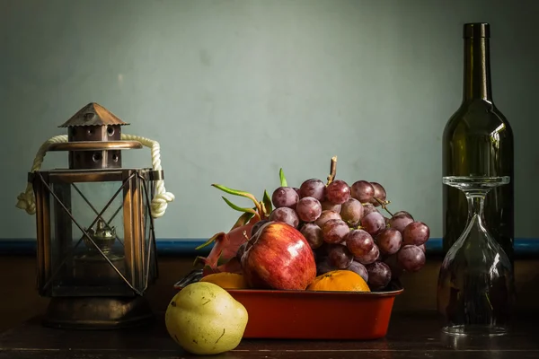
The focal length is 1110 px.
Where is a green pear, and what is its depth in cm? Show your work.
Location: (206, 319)
Edges: (166, 309), (244, 329)
Size in pixels = √((244 - 166)² + (329 - 309)²) = 81 px
Actual size ≈ 7.6 cm
Distance from the camera = focal length · actual size / size in pixels = 1110 · 7.6 / 81 = 104.1 cm
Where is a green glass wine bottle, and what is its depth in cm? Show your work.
Location: (478, 146)
Edges: (476, 22), (512, 263)
Size in pixels = √((512 - 476)² + (263 - 22)²) = 244 px
Actual size ≈ 26.2 cm
Distance from the camera = focal length · actual size / size in pixels = 1110 · 26.2 / 244 = 119.2 cm
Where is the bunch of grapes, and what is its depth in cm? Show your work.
Location: (352, 228)
Edges: (273, 192), (424, 260)
Size in pixels = √((424 - 273)² + (260 - 192)²) = 166 px
Actual size ≈ 17.0 cm
Distance from the camera = focal length · actual size / size in pixels = 1110 · 17.0 / 166 = 113.7 cm
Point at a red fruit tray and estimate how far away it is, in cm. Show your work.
Location: (313, 312)
Edges: (174, 287), (390, 318)
Size in pixels = √((390 - 174)² + (318 - 287)²) = 218 px
Actual size ≈ 21.4 cm
Distance from the camera = focal length · actual size / size in pixels = 1110 · 21.4 / 218 = 109.0 cm
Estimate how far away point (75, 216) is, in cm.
119.2
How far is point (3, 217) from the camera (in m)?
1.389
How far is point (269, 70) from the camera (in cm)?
138.7
